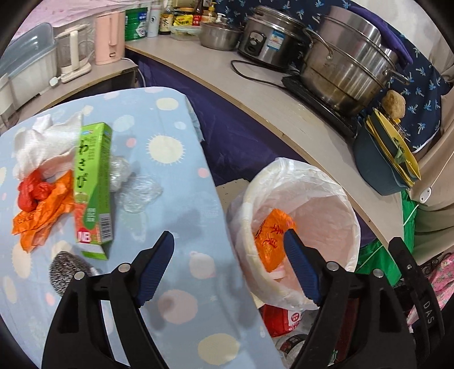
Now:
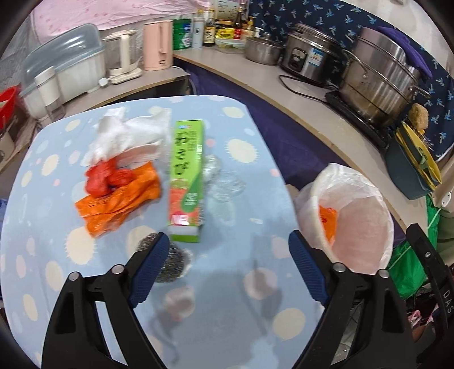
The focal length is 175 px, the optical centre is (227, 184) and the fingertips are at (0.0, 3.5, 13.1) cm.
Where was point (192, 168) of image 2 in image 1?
[90, 180]
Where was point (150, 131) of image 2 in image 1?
[65, 138]
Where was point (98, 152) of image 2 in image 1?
[21, 168]
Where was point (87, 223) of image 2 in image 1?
[20, 240]
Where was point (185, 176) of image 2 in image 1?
[84, 189]
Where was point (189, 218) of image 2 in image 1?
[91, 236]
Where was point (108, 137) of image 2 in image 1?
[23, 153]
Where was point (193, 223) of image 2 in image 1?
[95, 241]
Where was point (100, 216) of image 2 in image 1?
[27, 232]
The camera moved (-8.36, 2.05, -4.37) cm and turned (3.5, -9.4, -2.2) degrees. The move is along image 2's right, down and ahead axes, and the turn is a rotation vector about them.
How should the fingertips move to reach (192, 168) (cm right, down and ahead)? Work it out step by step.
Match in image 1: (90, 180)
Lens distortion: too large to triangulate
Depth ≈ 22.3 cm
Right of the camera = (x − centre x) × depth / focal length = (192 − 227) × 22.3 / 175 = -4.5 cm
Down from the camera = (y − centre y) × depth / focal length = (168 − 184) × 22.3 / 175 = -2.0 cm
From the fingertips = (right, down, depth) − fingertips = (-4.5, -2.0, 22.3) − (0.0, 3.5, 13.1) = (-4.5, -5.5, 9.2) cm
If I closed now, would that point be between the fingertips? no
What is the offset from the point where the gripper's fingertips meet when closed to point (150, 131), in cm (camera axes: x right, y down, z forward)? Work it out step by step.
Match in image 1: (65, 138)
Lens distortion: too large to triangulate
Depth ≈ 24.2 cm
Right of the camera ≈ -11.9 cm
Down from the camera ≈ -8.2 cm
From the fingertips = (right, down, depth) − fingertips = (-11.9, -8.2, 24.2) − (0.0, 3.5, 13.1) = (-11.9, -11.7, 11.1) cm
If I closed now, would that point be between the fingertips? no
